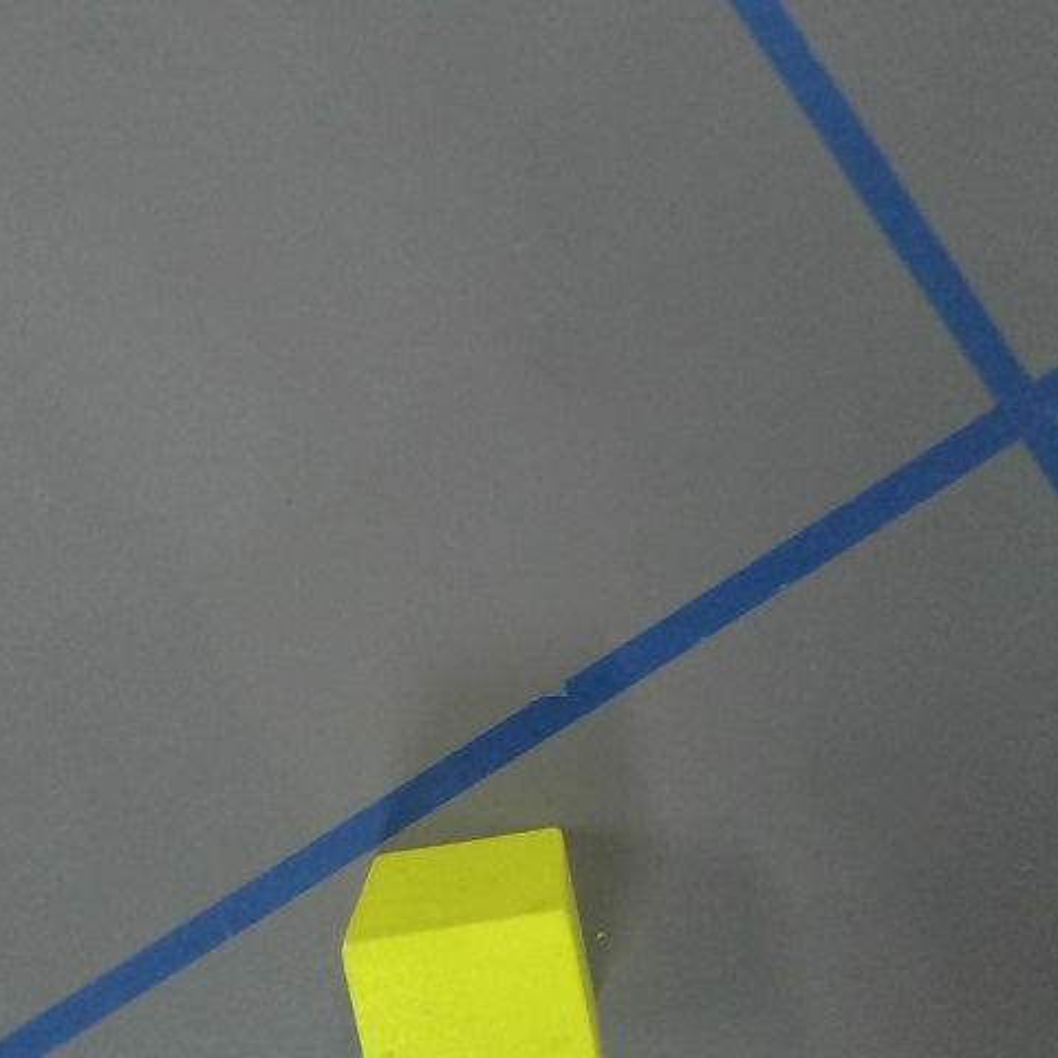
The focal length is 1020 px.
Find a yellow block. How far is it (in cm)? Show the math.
Pixel: (461, 953)
Endpoints: (346, 977), (581, 941)
Size in pixels = √((581 − 346)² + (977 − 941)²) = 238 px
Actual size ≈ 5.0 cm
Depth = focal length × actual size / size in pixels = 1020 × 5.0 / 238 = 21.4 cm
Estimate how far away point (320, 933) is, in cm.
26.9
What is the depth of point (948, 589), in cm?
25.3
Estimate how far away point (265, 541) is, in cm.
26.3
